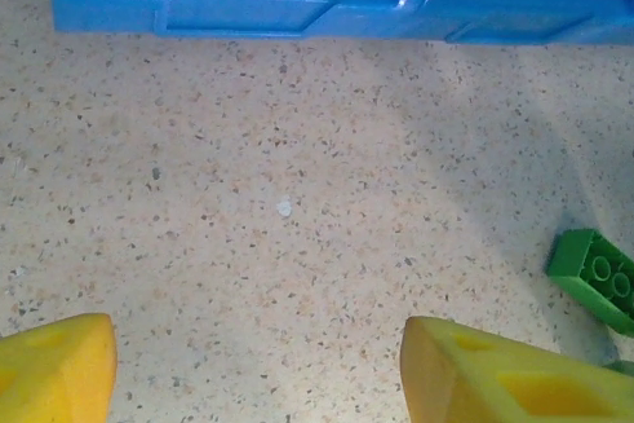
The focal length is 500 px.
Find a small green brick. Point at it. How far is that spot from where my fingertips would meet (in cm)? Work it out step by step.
Where the fingertips would meet: pixel (257, 343), depth ≈ 9.3 cm
Small green brick: pixel (588, 265), depth ≈ 27.3 cm
Ahead = object depth - fingertip depth = 27.3 - 9.3 = 18.0 cm
Right of the fingertips ≈ 18.4 cm
Down from the fingertips ≈ 2.5 cm
Total distance = sqrt(ahead^2 + right^2 + down^2) = sqrt(18.0^2 + 18.4^2 + 2.5^2) = 25.9 cm
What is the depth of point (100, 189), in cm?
21.8
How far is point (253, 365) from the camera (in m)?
0.224
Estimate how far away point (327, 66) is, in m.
0.267
